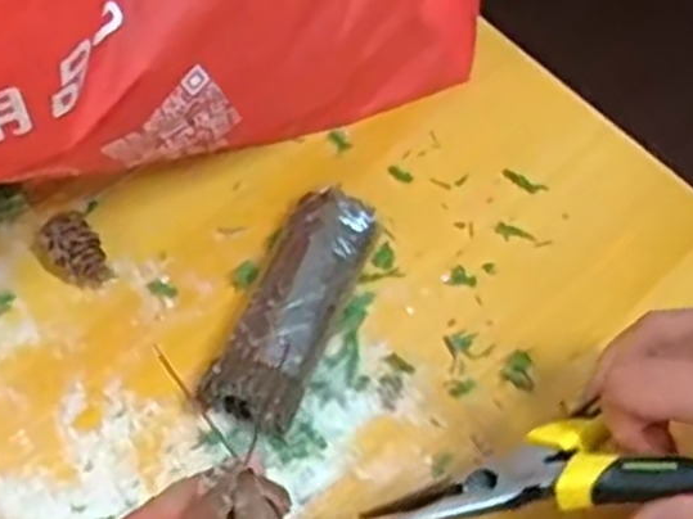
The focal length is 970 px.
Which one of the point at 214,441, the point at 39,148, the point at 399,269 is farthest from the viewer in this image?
the point at 399,269

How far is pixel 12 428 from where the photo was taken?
1.314 feet

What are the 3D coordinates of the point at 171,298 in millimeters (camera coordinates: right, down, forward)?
(-77, 17, 431)

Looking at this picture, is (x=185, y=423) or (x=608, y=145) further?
(x=608, y=145)

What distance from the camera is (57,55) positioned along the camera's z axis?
0.293 m

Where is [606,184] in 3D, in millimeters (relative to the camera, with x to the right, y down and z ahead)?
(125, -36, 465)

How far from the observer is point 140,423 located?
403 millimetres

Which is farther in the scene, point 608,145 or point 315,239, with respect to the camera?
point 608,145

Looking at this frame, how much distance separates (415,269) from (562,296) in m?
0.068

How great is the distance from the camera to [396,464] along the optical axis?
396 mm

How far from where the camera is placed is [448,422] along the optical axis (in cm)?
40.6

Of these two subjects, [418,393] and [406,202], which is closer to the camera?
[418,393]

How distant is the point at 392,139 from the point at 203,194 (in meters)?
0.095

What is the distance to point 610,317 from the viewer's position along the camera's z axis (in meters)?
0.435

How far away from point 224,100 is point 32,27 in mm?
122

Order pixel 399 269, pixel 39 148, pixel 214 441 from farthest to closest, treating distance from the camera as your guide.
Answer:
pixel 399 269
pixel 214 441
pixel 39 148

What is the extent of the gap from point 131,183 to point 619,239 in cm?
23.2

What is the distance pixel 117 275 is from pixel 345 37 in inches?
5.68

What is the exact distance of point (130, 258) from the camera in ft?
1.447

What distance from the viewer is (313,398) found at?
40.3cm

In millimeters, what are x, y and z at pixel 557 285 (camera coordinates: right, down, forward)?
(96, 12, 441)

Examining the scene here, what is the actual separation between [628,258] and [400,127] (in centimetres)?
12.6

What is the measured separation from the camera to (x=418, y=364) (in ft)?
1.373
